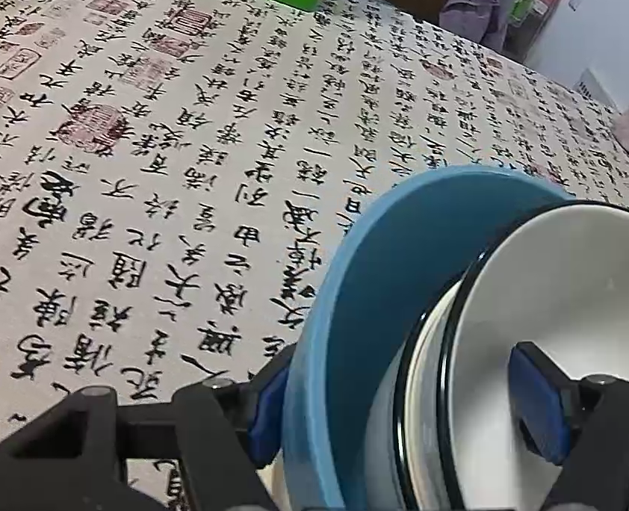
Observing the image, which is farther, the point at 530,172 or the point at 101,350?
the point at 530,172

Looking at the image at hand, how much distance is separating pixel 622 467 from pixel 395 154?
0.411 m

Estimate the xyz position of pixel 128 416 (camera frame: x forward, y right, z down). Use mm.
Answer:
(97, -35, 30)

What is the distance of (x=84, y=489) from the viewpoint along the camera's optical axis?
66 mm

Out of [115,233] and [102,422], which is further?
[115,233]

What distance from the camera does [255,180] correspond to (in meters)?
0.380

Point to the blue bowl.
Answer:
[339, 320]

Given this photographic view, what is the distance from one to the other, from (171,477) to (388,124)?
14.54 inches

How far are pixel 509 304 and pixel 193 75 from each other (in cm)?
37.0

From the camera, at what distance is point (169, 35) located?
480 millimetres

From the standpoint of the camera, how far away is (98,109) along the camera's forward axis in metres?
0.375

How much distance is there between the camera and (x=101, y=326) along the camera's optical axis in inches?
10.45

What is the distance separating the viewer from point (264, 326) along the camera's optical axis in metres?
0.299

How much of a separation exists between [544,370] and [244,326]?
19.9cm

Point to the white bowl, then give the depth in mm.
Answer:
[608, 312], 162 mm

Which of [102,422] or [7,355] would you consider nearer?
[102,422]

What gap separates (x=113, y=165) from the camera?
0.344 metres

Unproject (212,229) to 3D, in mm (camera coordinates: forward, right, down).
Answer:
(335, -62, -15)

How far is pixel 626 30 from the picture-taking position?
1.416m
